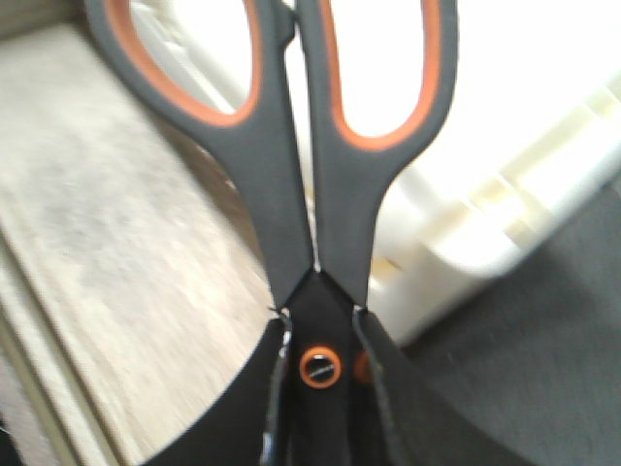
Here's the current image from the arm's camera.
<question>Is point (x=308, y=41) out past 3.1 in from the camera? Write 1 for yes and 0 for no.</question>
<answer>1</answer>
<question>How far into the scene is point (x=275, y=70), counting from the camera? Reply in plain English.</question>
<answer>Depth: 4.1 in.</answer>
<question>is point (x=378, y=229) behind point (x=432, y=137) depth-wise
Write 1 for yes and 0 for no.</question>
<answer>1</answer>
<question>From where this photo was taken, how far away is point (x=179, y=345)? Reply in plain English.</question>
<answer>It's about 10.6 in away.</answer>
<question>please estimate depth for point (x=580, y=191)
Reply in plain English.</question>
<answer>Somewhere near 8.0 in.</answer>
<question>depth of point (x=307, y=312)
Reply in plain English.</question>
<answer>The depth is 4.5 in.</answer>
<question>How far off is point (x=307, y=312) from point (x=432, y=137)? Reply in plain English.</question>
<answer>Roughly 2.0 in.</answer>
